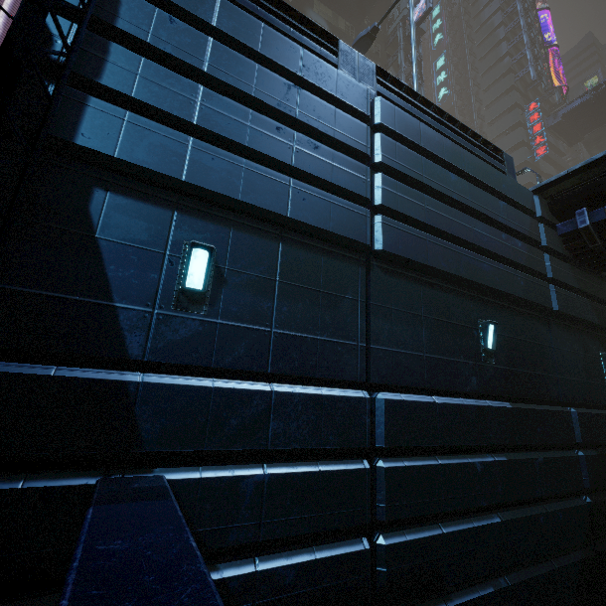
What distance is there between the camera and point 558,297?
27.4ft

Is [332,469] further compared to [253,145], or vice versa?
[253,145]

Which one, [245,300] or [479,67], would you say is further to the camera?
[479,67]

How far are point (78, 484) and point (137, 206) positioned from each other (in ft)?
9.96

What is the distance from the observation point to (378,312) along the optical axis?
546cm

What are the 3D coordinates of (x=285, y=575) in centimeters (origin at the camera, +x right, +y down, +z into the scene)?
(-20, 308, 360)

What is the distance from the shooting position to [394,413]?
4.86 metres

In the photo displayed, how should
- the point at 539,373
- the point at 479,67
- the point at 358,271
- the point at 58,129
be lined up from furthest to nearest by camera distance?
the point at 479,67 > the point at 539,373 > the point at 358,271 > the point at 58,129

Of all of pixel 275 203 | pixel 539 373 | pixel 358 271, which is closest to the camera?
pixel 275 203

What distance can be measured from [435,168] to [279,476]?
6734 millimetres

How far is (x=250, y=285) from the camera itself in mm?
4444

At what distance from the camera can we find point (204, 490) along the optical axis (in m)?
3.42

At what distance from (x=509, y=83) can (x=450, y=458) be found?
178 ft

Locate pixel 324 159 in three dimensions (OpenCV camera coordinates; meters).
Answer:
(0.36, -2.44, 5.38)

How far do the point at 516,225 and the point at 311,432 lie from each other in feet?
25.1

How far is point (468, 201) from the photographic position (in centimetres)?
728

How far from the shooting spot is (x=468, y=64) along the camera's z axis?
149 ft

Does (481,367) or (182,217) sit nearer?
(182,217)

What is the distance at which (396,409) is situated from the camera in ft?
16.1

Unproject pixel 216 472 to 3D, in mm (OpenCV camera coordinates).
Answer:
(-961, 1874, 3539)

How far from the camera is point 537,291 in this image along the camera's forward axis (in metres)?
7.87

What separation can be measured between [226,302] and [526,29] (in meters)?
59.8

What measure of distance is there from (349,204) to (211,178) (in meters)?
2.31
